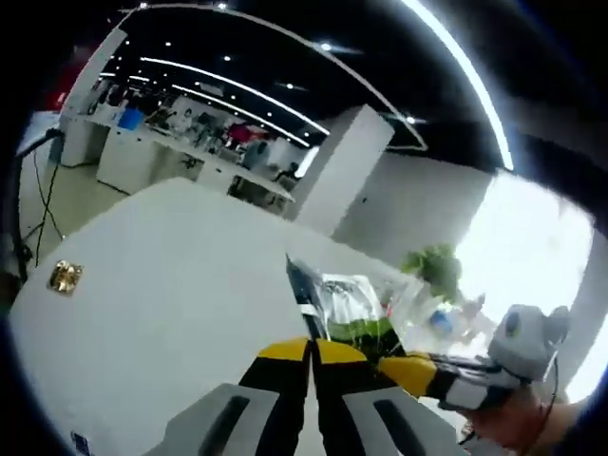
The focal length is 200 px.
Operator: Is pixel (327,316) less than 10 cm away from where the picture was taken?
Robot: No
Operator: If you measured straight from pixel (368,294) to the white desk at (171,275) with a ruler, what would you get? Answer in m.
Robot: Looks like 0.320 m.
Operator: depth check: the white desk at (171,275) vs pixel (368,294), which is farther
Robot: The white desk at (171,275) sits farther back.
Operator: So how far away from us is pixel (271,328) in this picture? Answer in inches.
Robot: Maybe 12.6 in.
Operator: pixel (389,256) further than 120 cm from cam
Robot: Yes
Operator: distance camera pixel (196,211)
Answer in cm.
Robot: About 57.6 cm.
